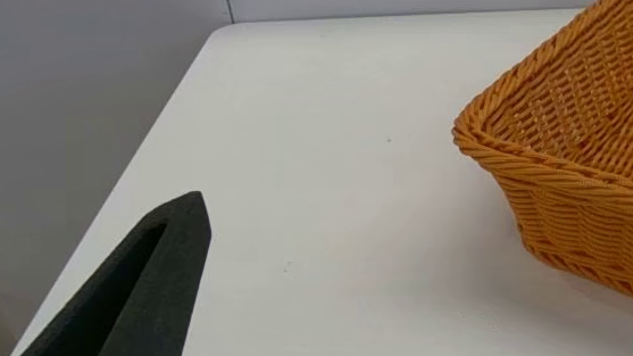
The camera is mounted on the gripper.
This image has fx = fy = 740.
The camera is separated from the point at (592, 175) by 33.3 cm.
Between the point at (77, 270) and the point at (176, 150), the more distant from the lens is the point at (176, 150).
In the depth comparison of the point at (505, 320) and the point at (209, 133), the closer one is the point at (505, 320).
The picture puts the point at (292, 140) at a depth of 56.8 cm.
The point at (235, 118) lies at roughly 60.7 cm from the camera.
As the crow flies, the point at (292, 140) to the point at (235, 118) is 6.2 cm.
